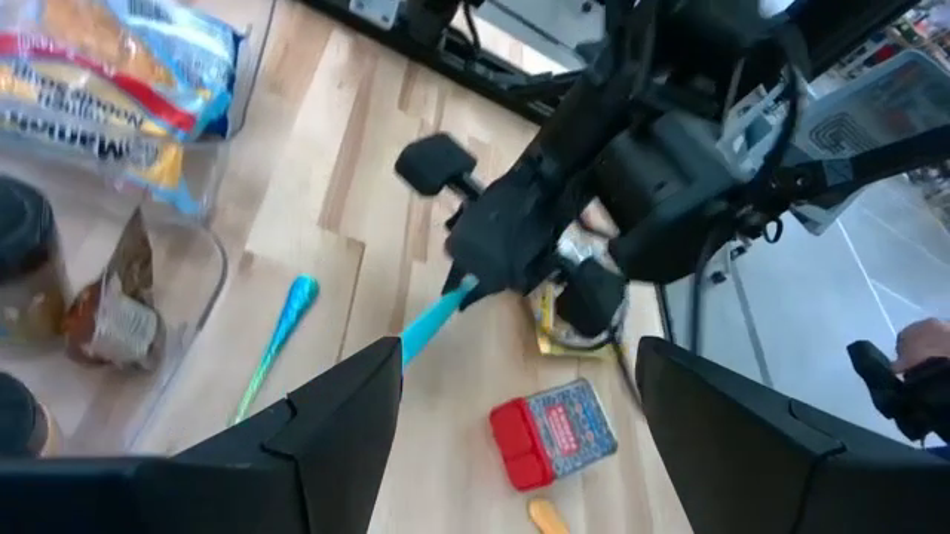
**Estimate the straight-line distance from the gripper tips to the teal utensil handle at pixel 305,288. (Unit: cm) Answer in a sentence.**
The teal utensil handle at pixel 305,288 is 28.6 cm away.

**left or right of the gripper, the spice jar at pixel 34,284? Answer in a sentence.**
That's left.

**Measured only along the gripper's pointing direction, how far away from the fingertips is the spice jar at pixel 34,284? (Unit: cm) Tell me briefly.**
10.3 cm in the pointing direction.

